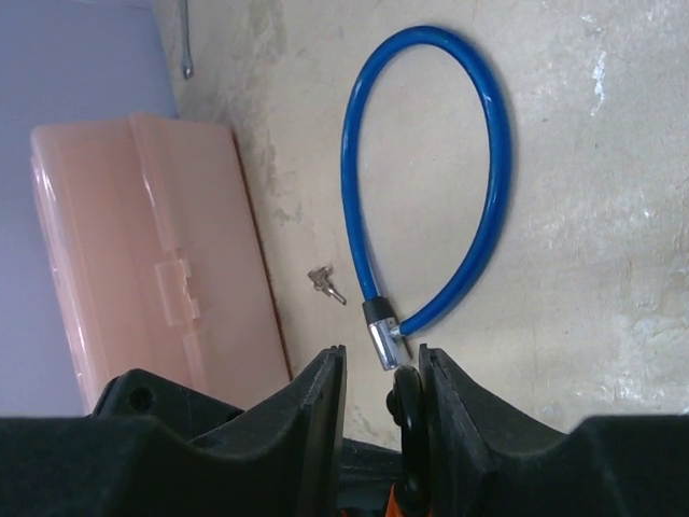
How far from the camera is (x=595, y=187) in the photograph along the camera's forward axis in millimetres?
234

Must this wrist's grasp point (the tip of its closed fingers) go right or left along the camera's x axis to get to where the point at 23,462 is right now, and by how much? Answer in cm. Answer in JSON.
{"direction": "left", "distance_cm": 3.5}

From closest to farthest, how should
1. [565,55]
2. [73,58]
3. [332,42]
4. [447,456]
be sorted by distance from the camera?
[447,456] → [565,55] → [332,42] → [73,58]

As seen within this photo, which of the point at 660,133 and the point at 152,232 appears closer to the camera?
the point at 660,133

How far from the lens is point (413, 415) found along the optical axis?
0.121m

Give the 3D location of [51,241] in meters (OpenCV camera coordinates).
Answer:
(-0.301, -0.017, 0.510)

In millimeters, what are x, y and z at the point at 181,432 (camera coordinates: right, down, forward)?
(-55, 59, 163)

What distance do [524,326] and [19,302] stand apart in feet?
2.255

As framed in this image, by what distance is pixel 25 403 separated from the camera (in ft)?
2.189

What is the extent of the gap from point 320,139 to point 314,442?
0.394 metres

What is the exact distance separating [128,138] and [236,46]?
16.4cm

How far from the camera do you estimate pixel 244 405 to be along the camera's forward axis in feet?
1.800

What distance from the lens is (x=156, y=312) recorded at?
518 mm

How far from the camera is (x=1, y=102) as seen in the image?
2.348 ft

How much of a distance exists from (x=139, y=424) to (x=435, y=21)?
32.9cm

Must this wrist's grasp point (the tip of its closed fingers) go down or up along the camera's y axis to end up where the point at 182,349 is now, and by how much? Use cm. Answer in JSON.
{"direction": "down", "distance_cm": 7.1}

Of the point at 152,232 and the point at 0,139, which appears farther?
the point at 0,139

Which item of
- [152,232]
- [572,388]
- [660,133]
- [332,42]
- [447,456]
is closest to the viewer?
[447,456]

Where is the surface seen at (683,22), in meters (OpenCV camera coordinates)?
(0.147, -0.103, 0.190)

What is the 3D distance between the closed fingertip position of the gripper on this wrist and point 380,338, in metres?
0.242

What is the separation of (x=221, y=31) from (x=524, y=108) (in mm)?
469

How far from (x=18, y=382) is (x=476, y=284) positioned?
653mm

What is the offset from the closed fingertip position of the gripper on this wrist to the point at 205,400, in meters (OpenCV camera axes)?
(-0.062, 0.022, 0.023)

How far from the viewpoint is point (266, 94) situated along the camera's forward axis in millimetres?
526

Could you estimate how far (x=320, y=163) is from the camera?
0.459 metres

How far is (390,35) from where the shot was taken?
34.6 centimetres

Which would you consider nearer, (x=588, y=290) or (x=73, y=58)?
(x=588, y=290)
